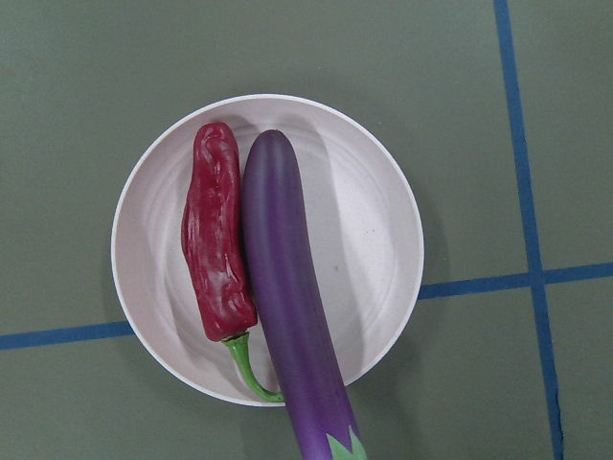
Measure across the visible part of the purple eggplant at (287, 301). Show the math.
True span: about 3.9 cm
Opposite edges: (256, 308), (319, 294)
Span in the image = sqrt((319 - 256)^2 + (308 - 294)^2) = 65 px
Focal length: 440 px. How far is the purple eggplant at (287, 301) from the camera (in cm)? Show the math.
Depth = focal length * true span / span in the image = 440 * 3.9 / 65 = 26.4 cm
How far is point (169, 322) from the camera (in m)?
0.30
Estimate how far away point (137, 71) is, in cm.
31.2
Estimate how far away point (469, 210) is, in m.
0.31
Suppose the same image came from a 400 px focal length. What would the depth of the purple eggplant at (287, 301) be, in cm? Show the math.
Depth = focal length * true span / span in the image = 400 * 3.9 / 65 = 24.0 cm
